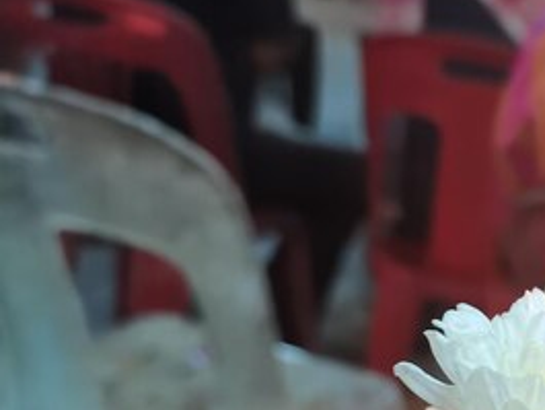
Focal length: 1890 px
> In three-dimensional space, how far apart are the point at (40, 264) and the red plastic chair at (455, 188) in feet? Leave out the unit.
2.3
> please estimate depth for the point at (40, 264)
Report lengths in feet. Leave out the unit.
6.3
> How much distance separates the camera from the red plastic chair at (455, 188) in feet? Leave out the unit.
8.1
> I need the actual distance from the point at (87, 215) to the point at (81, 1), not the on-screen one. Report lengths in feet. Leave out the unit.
2.3
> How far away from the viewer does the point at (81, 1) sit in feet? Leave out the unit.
8.2
